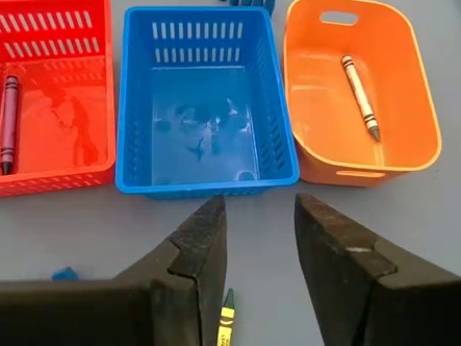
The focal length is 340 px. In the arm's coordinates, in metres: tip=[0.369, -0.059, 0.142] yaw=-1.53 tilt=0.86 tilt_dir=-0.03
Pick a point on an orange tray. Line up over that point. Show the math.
Orange tray: pixel (327, 127)
Where the gripper would land: (225, 284)
Gap right in the picture: about 0.085 m
Gap up in the picture: about 0.129 m
Picture right, in the arm's axes = (cos(yaw), sin(yaw)) = (cos(-1.53), sin(-1.53)) = (0.041, -0.999)
Picture up, in the arm's axes = (-sin(yaw), cos(yaw)) = (0.999, 0.041)
Move = gap right * picture right + gap up * picture up = 0.085 * (0.041, -0.999) + 0.129 * (0.999, 0.041) = (0.132, -0.080) m
Target = tip + move = (0.369, -0.059) + (0.132, -0.080) = (0.501, -0.139) m
Length of the move = sqrt(0.132^2 + (-0.080)^2) = 0.154 m
Already lined up (within 0.02 m)? 0.154 >= 0.02, so no
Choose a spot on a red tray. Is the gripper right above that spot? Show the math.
Red tray: pixel (7, 122)
Where the gripper would land: (225, 284)
Gap right in the picture: about -0.172 m
Gap up in the picture: about 0.112 m
Picture right, in the arm's axes = (cos(yaw), sin(yaw)) = (cos(-1.53), sin(-1.53)) = (0.041, -0.999)
Picture up, in the arm's axes = (-sin(yaw), cos(yaw)) = (0.999, 0.041)
Move = gap right * picture right + gap up * picture up = -0.172 * (0.041, -0.999) + 0.112 * (0.999, 0.041) = (0.105, 0.176) m
Target = tip + move = (0.369, -0.059) + (0.105, 0.176) = (0.474, 0.117) m
Length of the move = sqrt(0.105^2 + 0.176^2) = 0.205 m
Lined up (within 0.02 m)? 0.205 >= 0.02, so no
